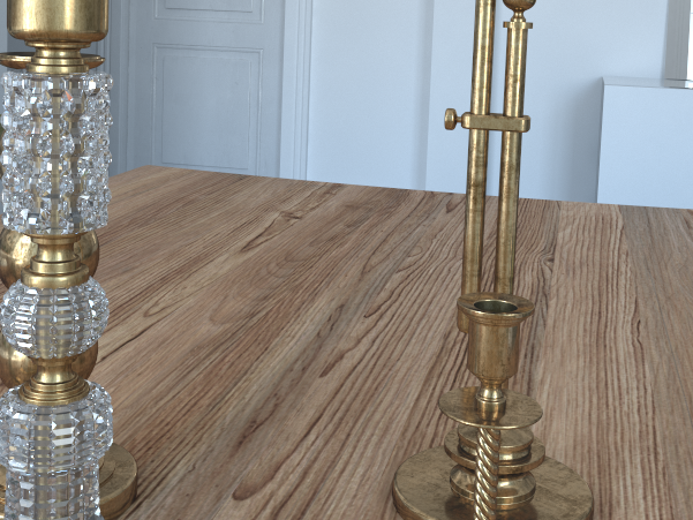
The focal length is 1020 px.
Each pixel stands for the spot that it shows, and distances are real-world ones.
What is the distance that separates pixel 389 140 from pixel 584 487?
4000mm

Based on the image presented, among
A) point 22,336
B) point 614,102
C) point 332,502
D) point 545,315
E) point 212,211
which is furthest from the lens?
point 614,102

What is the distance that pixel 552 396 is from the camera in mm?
761

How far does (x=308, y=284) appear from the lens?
103 cm

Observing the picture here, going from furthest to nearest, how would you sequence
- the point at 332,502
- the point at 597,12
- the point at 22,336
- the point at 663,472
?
the point at 597,12 > the point at 663,472 > the point at 332,502 > the point at 22,336

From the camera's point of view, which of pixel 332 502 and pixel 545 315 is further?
pixel 545 315

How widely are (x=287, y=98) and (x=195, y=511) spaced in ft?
13.4

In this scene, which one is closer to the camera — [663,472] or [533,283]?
[663,472]

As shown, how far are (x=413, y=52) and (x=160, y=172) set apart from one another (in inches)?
118

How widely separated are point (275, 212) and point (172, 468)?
2.44 ft

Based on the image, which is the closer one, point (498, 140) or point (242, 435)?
point (242, 435)

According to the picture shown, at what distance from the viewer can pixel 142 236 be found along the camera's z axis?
1187mm

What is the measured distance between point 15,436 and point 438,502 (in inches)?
10.0

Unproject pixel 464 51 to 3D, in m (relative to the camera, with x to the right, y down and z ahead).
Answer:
(0.49, -0.87, 4.18)

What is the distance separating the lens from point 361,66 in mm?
4495

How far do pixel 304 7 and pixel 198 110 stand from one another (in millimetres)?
733

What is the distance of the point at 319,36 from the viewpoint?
450 centimetres

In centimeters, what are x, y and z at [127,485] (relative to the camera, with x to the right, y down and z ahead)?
(-12, 12, 58)

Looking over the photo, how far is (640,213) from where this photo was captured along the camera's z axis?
1.43 meters

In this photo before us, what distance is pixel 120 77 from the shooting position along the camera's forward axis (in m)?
4.74

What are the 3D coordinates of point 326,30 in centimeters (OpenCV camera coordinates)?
(-9, -103, 449)

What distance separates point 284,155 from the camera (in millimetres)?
4646

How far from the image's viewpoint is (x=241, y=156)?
4782 mm
